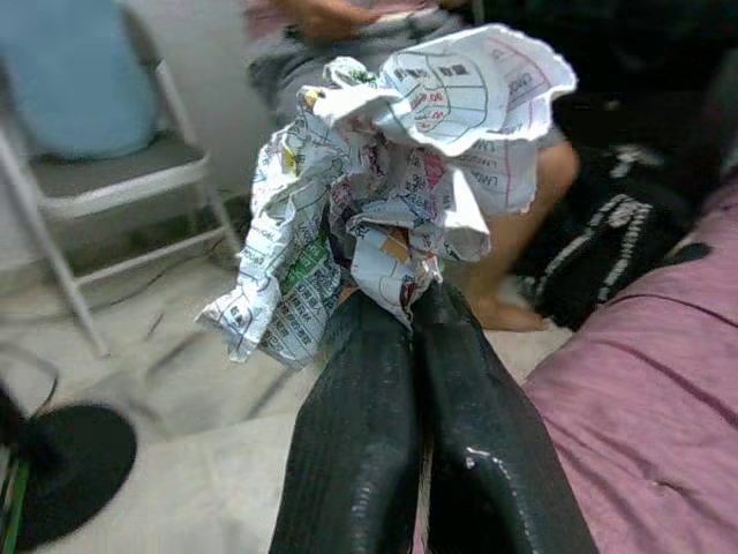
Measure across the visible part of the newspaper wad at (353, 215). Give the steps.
Actual span ≈ 7.2 cm
Endpoints: (229, 355), (517, 32)
Span in pixels = √((517 - 229)² + (355 - 32)²) = 433 px
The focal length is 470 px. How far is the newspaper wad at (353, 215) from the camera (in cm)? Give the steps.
Distance from the camera = focal length × actual span / span in pixels = 470 × 7.2 / 433 = 7.8 cm
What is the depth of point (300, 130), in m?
0.085
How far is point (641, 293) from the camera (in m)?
0.587
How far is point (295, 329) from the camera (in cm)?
9.4
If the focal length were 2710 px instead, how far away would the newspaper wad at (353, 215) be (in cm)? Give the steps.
Distance from the camera = focal length × actual span / span in pixels = 2710 × 7.2 / 433 = 45.1 cm
